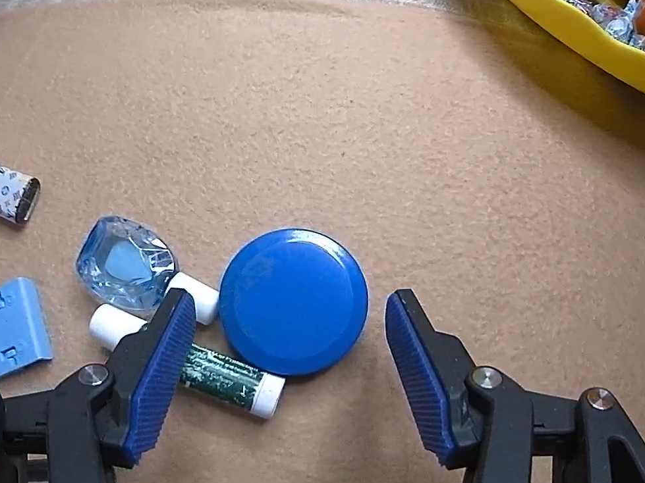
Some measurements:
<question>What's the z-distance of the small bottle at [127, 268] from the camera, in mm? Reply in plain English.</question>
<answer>The range from the camera to the small bottle at [127, 268] is 139 mm.</answer>
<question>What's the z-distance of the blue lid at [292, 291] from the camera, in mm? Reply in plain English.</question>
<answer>The range from the camera to the blue lid at [292, 291] is 131 mm.</answer>
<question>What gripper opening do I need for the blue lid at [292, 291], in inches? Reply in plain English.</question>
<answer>For the blue lid at [292, 291], the width is 1.9 in.</answer>
